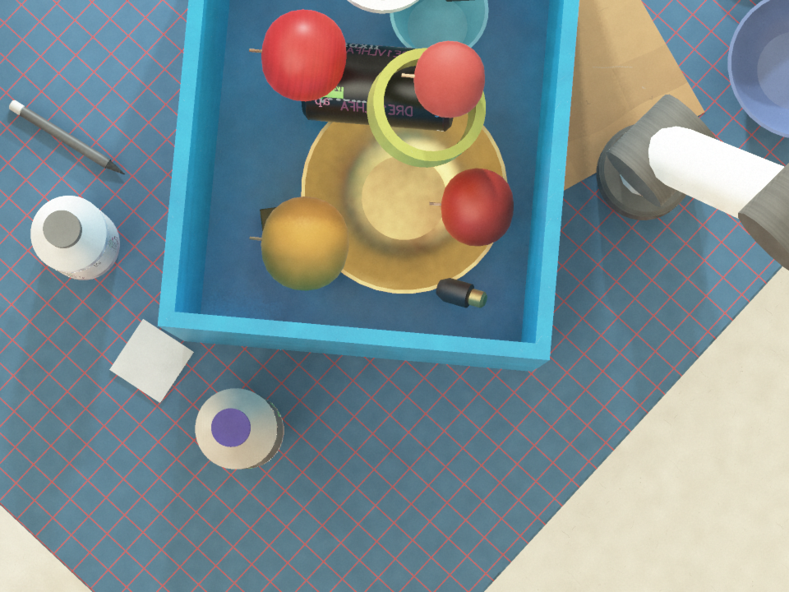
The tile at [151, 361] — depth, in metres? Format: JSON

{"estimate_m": 1.94}

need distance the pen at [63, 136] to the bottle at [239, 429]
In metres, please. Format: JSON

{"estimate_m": 0.35}

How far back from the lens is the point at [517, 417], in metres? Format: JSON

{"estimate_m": 1.94}

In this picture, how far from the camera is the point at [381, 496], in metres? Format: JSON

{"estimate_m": 1.93}

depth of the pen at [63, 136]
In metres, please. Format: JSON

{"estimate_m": 1.95}

